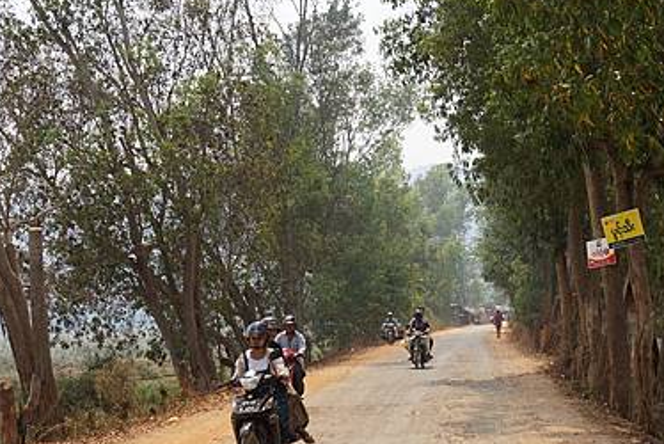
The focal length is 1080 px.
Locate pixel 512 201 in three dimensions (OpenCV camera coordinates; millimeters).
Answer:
(3924, -445, 23422)

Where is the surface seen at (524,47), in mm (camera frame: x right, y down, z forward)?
(2247, -2042, 12537)

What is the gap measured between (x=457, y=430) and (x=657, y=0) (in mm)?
7498

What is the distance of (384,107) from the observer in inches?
1787

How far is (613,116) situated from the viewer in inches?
388

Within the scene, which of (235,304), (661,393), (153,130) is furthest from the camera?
(235,304)

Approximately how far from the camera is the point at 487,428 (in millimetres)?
15175

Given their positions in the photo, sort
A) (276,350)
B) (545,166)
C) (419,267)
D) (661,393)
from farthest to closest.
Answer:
(419,267)
(545,166)
(661,393)
(276,350)

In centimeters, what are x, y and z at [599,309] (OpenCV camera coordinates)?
(540, 178, 2164)

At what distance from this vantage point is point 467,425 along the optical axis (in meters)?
15.6

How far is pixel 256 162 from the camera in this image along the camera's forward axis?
93.6 ft

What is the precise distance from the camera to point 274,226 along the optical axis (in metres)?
34.4

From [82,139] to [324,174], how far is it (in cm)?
1446

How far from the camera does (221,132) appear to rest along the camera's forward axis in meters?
27.7

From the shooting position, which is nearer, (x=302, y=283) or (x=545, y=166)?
(x=545, y=166)

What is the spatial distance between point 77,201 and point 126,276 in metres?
3.46

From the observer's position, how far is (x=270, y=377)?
36.4ft

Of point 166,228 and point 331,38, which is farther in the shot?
point 331,38

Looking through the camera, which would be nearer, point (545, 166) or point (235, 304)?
point (545, 166)

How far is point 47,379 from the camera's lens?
58.6 ft

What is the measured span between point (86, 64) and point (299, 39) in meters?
11.9

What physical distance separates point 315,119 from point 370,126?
5.02 m

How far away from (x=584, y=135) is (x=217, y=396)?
12087mm
